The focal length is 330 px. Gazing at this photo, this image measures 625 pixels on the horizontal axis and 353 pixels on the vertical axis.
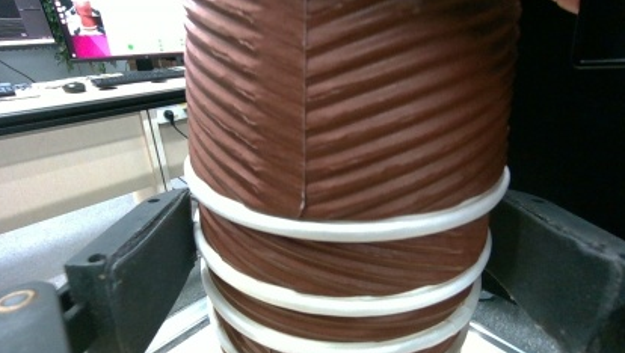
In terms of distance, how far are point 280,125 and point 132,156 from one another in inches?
57.38

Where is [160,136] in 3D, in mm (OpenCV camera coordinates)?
(-626, -165, 1351)

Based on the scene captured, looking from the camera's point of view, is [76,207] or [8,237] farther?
[8,237]

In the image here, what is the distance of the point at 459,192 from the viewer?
0.195 feet

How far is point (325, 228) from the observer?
54 millimetres

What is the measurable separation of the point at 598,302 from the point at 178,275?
93 millimetres

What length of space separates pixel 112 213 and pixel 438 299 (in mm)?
2117

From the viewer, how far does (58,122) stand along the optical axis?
2.401 feet

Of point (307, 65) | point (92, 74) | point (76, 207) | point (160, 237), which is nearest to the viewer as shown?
point (307, 65)

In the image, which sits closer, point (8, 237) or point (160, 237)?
point (160, 237)

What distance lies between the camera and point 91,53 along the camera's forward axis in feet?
4.479

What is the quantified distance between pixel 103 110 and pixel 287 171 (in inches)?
35.65

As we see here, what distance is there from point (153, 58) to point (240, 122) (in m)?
1.752

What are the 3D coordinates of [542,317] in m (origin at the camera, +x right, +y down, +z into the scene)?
(0.053, 0.033, 0.075)

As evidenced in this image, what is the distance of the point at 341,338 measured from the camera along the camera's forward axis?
62mm

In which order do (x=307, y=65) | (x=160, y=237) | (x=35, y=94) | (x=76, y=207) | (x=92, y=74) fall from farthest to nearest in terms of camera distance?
(x=92, y=74) → (x=76, y=207) → (x=35, y=94) → (x=160, y=237) → (x=307, y=65)

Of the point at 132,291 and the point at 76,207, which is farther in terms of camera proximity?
the point at 76,207

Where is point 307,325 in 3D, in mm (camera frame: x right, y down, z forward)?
(-1, 28, 62)

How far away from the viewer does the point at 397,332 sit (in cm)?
6.4

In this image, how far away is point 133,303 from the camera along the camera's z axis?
67mm

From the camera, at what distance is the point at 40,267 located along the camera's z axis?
1437mm

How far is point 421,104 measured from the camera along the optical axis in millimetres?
51

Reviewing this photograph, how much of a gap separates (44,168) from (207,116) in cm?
141.9
